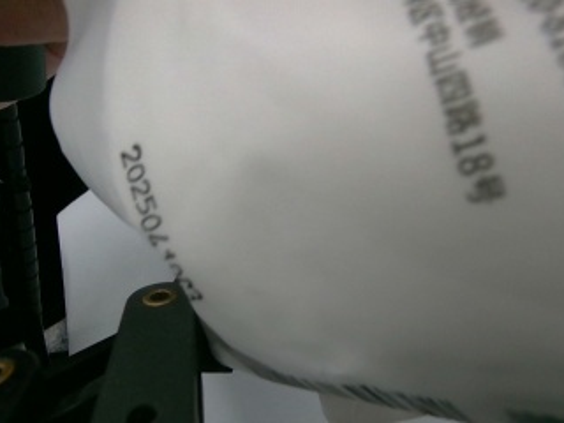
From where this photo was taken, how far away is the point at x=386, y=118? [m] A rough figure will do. The distance from the camera to the point at x=386, y=118 is 0.05 meters.
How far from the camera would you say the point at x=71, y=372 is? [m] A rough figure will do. The camera is separated from the point at x=71, y=372 by 0.07 meters.
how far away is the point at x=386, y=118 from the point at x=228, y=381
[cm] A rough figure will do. The real-world distance between the point at x=228, y=381 and the point at x=386, y=118 is approximately 15 centimeters.
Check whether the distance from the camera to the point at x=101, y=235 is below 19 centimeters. no
